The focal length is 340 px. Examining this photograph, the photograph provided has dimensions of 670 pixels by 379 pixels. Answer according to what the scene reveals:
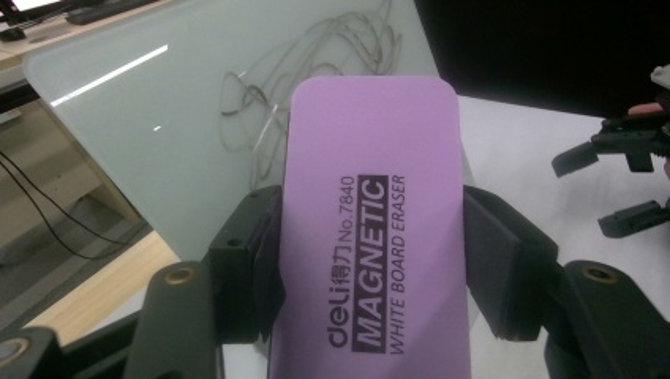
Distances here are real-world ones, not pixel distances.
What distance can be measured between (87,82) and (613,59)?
0.657 meters

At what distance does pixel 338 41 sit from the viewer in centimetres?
19.0

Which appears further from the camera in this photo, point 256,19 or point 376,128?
point 256,19

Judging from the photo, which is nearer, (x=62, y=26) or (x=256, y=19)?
(x=256, y=19)

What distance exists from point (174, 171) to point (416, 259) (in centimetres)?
9.8

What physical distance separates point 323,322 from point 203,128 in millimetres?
97

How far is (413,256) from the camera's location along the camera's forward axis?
7.9cm

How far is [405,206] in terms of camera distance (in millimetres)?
82

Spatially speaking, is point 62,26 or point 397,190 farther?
point 62,26

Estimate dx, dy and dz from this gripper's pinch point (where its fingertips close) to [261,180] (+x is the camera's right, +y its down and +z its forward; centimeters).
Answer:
(-4.4, -1.0, 4.4)

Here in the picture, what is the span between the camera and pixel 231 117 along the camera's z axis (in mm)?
147

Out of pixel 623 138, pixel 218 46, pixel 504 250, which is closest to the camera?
pixel 504 250

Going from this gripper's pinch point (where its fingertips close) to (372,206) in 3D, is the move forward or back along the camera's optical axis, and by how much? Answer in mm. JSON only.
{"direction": "back", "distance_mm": 30}

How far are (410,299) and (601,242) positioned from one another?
36.1 centimetres

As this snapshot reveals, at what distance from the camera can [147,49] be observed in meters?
0.125

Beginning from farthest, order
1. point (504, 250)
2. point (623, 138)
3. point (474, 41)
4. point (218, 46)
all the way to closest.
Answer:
point (474, 41)
point (623, 138)
point (218, 46)
point (504, 250)

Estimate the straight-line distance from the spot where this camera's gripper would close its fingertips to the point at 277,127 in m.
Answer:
0.072

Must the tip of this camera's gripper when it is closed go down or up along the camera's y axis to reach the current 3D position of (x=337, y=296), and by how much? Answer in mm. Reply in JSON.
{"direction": "down", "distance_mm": 17}

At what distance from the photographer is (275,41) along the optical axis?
0.162 m

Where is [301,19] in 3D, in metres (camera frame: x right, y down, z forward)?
(-0.016, -0.086, 0.172)

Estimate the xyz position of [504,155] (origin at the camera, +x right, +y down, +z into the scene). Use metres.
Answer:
(0.228, -0.044, 0.453)

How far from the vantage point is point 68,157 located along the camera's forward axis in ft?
4.080

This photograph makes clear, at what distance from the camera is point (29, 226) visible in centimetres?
118.6

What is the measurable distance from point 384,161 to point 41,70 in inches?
4.30

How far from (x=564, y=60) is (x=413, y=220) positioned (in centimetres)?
61.8

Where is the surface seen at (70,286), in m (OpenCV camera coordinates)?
(-1.027, 0.382, 1.324)

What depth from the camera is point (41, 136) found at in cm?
117.3
